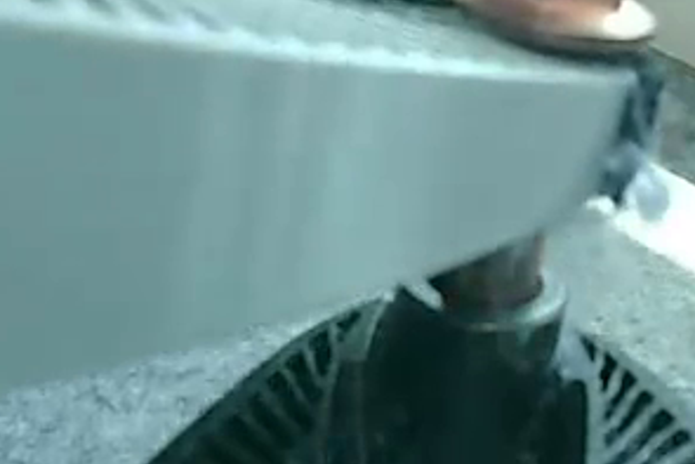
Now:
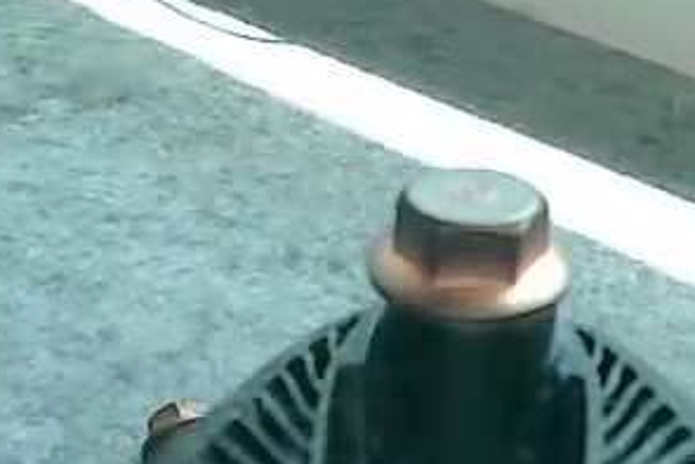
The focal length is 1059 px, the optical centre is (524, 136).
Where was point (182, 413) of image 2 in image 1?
out of view
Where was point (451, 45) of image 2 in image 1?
out of view
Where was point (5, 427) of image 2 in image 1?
hidden
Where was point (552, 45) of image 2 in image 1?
out of view
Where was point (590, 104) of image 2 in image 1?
out of view
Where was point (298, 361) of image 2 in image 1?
on the gripper
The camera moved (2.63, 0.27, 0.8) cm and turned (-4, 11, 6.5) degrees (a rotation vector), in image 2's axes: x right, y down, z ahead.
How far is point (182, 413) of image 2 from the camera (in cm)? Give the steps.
Match in image 1: out of view, so can't triangulate
Estimated depth ≈ 25.3 cm
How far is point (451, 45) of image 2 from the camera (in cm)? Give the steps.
Match in image 1: out of view, so can't triangulate
Estimated depth ≈ 47.4 cm
